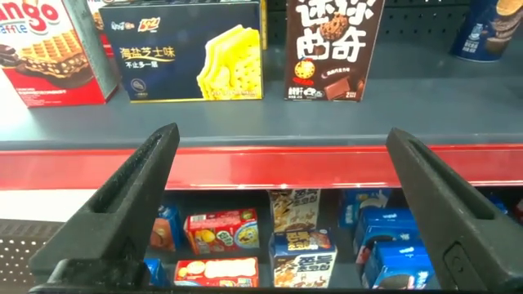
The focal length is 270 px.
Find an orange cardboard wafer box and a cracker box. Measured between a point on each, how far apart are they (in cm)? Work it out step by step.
Orange cardboard wafer box: pixel (53, 58), depth: about 29.2 cm
Cracker box: pixel (333, 25), depth: about 26.6 cm
Difference across the image: about 30.1 cm
Depth difference = 29.2 - 26.6 = 2.6 cm
Total distance = sqrt(difference across the image^2 + depth difference^2) = sqrt(30.1^2 + 2.6^2) = 30.2 cm
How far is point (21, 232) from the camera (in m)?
0.254
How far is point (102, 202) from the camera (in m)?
0.080
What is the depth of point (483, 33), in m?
0.381
